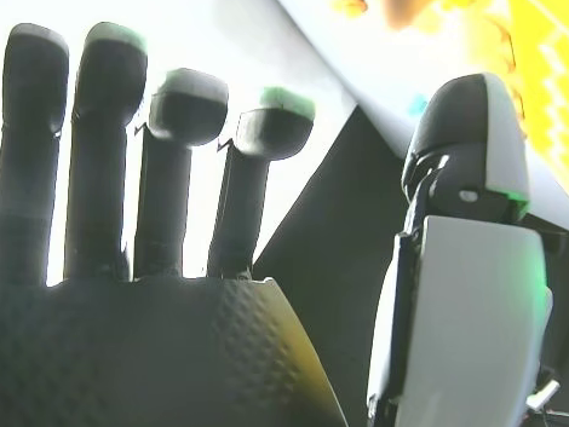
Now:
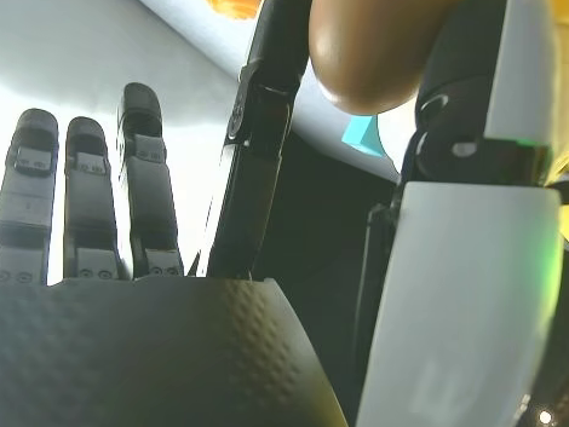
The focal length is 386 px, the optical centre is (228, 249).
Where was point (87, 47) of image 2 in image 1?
[257, 36]
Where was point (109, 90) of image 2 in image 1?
[261, 64]
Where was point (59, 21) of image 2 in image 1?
[247, 18]
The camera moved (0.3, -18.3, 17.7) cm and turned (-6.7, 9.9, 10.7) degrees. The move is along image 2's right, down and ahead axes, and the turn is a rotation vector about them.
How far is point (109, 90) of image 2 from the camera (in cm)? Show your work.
Match in image 1: (261, 64)
Lens distortion: small
Without the rotation = (261, 64) rotated by (6.7, -9.9, -10.7) degrees = (152, 6)
Disparity in y = 6 - 90 = -84 px
Pixels from centre = 6 - 249 = -243 px
Depth = (focal length * move down - pixels from centre * move ahead) / disparity = (386 * (-18.3) - (-243) * 17.7) / (-84) = (-7063.8 - (-4301.1)) / (-84) = -2762.7 / (-84) = 32.9 cm
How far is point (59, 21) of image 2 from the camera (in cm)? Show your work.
Match in image 1: (247, 18)
Lens distortion: too large to triangulate
Depth by eye ~ 26.7 cm
